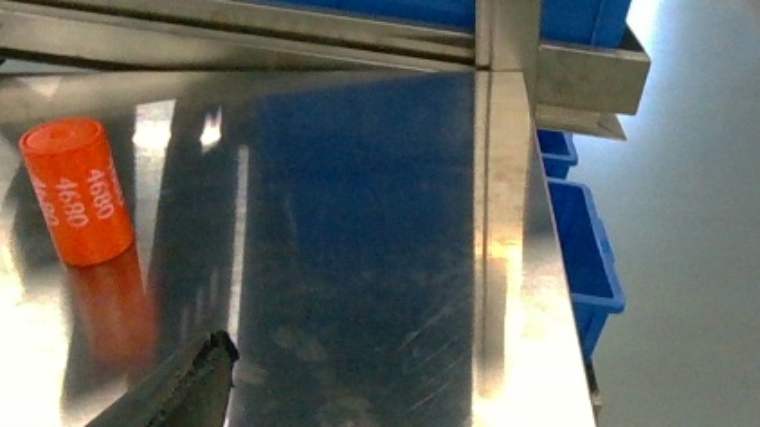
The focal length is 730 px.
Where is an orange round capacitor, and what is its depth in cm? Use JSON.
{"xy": [67, 152], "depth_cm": 42.4}
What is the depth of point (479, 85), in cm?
72.6
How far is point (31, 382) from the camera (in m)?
0.373
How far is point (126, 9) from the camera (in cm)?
77.4
